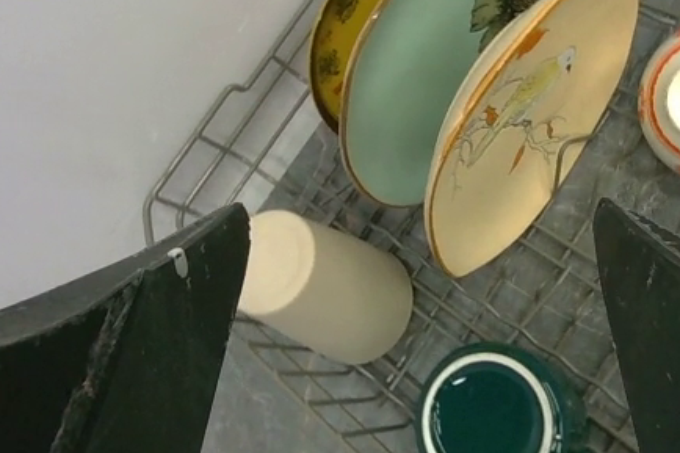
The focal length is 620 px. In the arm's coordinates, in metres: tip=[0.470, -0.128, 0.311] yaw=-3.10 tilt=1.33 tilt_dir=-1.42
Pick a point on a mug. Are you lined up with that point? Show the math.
Mug: at (494, 425)
Where the gripper would land if lowered straight down: (615, 341)
Error right in the picture ≈ -0.052 m
Error up in the picture ≈ -0.048 m
Picture right, in the arm's axes = (cos(yaw), sin(yaw)) = (cos(-3.10), sin(-3.10)) = (-0.999, -0.042)
Picture up, in the arm's axes = (-sin(yaw), cos(yaw)) = (0.042, -0.999)
Move = error right × picture right + error up × picture up = -0.052 × (-0.999, -0.042) + (-0.048) × (0.042, -0.999) = (0.050, 0.050) m
Target = tip + move = (0.470, -0.128) + (0.050, 0.050) = (0.520, -0.078) m
Length of the move = √(0.050² + 0.050²) = 0.071 m
Lined up (within 0.02 m)? 0.071 ≥ 0.02, so no
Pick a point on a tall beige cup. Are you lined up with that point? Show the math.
Tall beige cup: at (321, 284)
Where the gripper would land if lowered straight down: (615, 341)
Error right in the picture ≈ -0.136 m
Error up in the picture ≈ 0.026 m
Picture right, in the arm's axes = (cos(yaw), sin(yaw)) = (cos(-3.10), sin(-3.10)) = (-0.999, -0.042)
Picture up, in the arm's axes = (-sin(yaw), cos(yaw)) = (0.042, -0.999)
Move = error right × picture right + error up × picture up = -0.136 × (-0.999, -0.042) + 0.026 × (0.042, -0.999) = (0.137, -0.020) m
Target = tip + move = (0.470, -0.128) + (0.137, -0.020) = (0.607, -0.148) m
Length of the move = √(0.137² + (-0.020)²) = 0.138 m
Lined up (within 0.02 m)? 0.138 ≥ 0.02, so no
